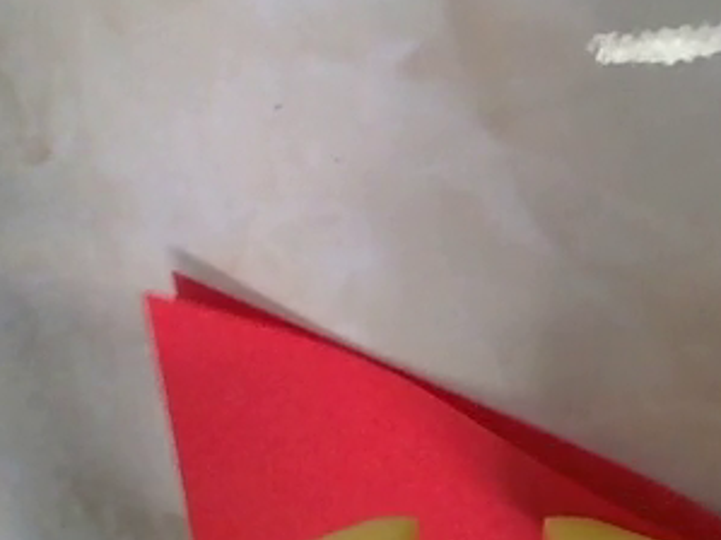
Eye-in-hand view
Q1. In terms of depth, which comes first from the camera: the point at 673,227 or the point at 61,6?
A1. the point at 673,227

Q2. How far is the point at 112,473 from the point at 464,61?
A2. 125 millimetres

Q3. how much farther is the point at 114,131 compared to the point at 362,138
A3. 40 millimetres

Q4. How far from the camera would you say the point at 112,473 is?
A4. 186 millimetres

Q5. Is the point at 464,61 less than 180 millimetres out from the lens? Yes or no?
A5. yes

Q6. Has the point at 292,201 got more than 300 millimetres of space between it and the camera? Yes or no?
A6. no

